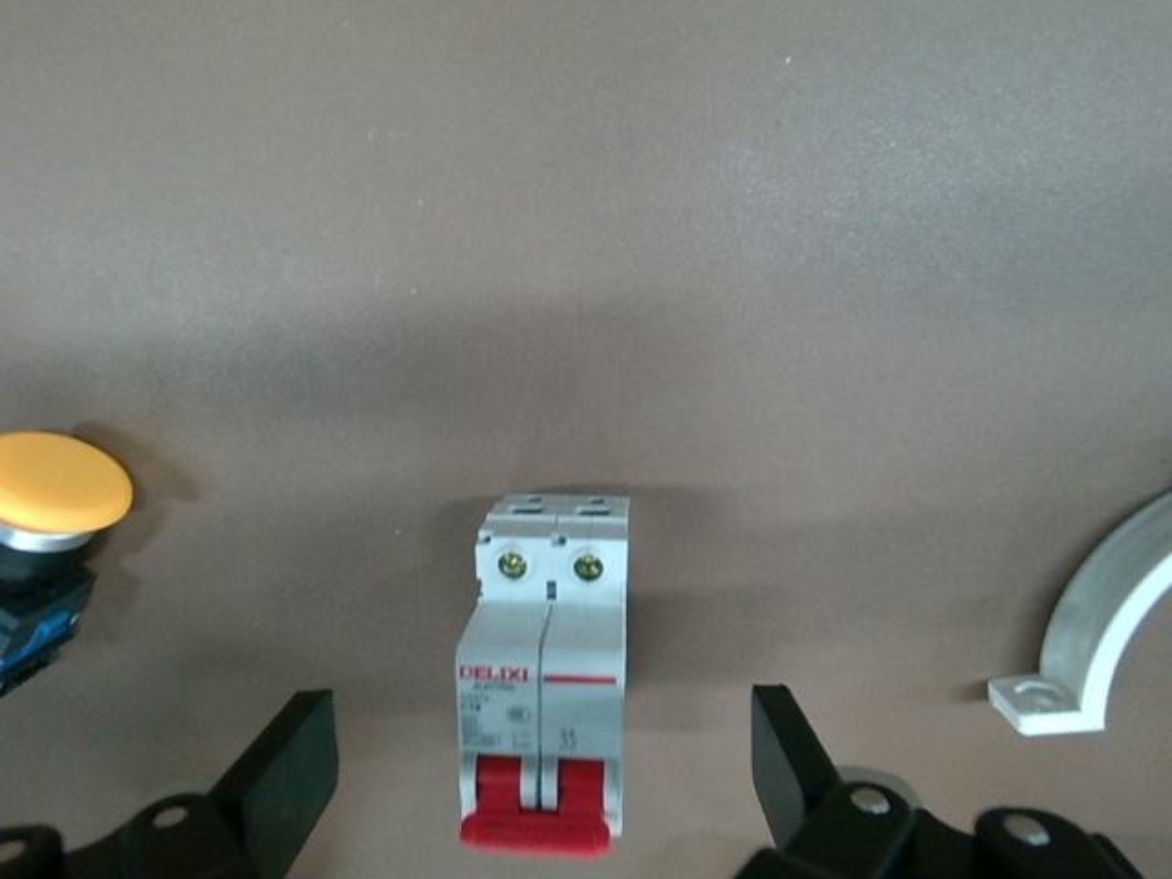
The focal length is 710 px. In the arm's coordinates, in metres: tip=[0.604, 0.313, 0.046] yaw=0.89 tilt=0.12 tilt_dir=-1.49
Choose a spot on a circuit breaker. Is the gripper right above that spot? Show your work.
Circuit breaker: pixel (542, 709)
Where the gripper would land: (543, 700)
Offset right in the picture ≈ 0.002 m
Offset up in the picture ≈ 0.007 m
Picture right, in the arm's axes = (cos(yaw), sin(yaw)) = (cos(0.89), sin(0.89)) = (0.629, 0.777)
Picture up, in the arm's axes = (-sin(yaw), cos(yaw)) = (-0.777, 0.629)
Move = offset right × picture right + offset up × picture up = 0.002 × (0.629, 0.777) + 0.007 × (-0.777, 0.629) = (-0.004, 0.006) m
Goal = tip + move = (0.604, 0.313) + (-0.004, 0.006) = (0.600, 0.319) m
Distance to move = √((-0.004)² + 0.006²) = 0.007 m
Lined up (within 0.02 m)? 0.007 < 0.02, so yes
